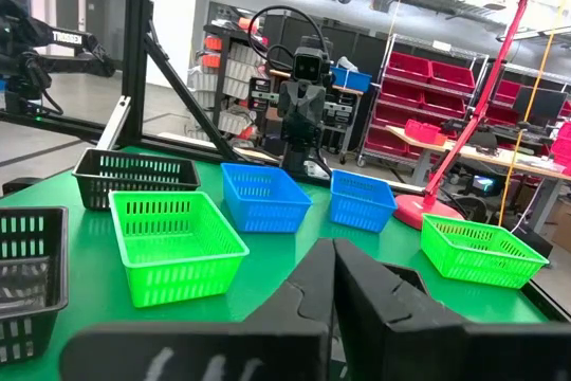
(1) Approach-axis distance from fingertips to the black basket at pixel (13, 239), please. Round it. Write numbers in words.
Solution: Nineteen centimetres
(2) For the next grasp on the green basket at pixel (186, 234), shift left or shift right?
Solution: Left
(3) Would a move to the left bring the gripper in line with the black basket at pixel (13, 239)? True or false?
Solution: True
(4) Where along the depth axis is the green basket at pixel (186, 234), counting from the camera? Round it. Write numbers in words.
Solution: Forty-four centimetres
